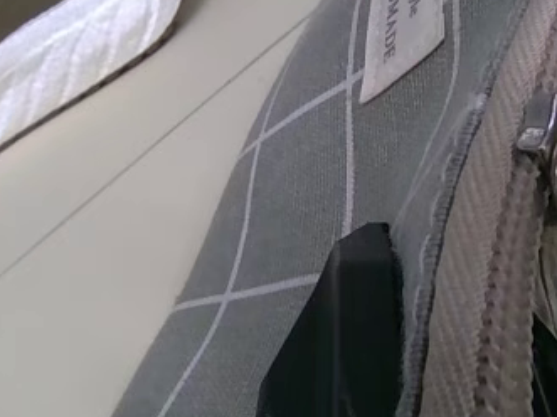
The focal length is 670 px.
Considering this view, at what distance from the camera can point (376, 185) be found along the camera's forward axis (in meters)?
0.115

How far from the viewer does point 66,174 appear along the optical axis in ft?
0.878

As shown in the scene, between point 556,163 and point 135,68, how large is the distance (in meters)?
0.268

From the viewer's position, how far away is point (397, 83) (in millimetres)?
122

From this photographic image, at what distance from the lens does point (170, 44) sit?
0.310 m

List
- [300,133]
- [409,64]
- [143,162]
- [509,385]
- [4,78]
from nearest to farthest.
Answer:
[509,385] < [409,64] < [300,133] < [143,162] < [4,78]

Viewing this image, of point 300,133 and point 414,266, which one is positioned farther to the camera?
point 300,133

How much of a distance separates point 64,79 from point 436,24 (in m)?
0.230

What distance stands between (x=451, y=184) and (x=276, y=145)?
0.086m

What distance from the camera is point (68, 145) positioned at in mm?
288

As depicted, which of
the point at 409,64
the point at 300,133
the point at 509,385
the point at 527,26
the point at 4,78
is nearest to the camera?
the point at 509,385

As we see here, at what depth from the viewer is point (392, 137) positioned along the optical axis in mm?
116

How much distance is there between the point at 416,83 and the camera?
0.381 feet

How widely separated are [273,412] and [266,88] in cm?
17.4

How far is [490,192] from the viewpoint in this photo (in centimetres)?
6.7

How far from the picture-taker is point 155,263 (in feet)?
0.613

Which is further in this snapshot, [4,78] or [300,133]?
[4,78]

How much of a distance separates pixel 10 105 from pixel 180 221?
0.157 metres

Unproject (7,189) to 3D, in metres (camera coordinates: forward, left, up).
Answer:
(0.289, 0.113, 0.008)

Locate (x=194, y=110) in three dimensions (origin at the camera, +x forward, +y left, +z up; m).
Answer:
(0.247, 0.030, 0.036)

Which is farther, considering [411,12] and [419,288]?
[411,12]

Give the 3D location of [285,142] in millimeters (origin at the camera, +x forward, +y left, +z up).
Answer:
(150, -2, 15)
